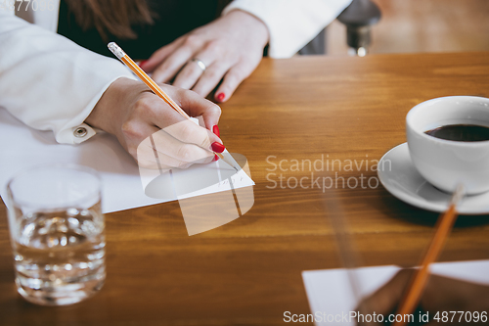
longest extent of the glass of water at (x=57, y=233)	108 millimetres
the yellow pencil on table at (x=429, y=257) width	8 millimetres
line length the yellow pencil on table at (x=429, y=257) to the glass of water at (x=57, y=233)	286 millimetres
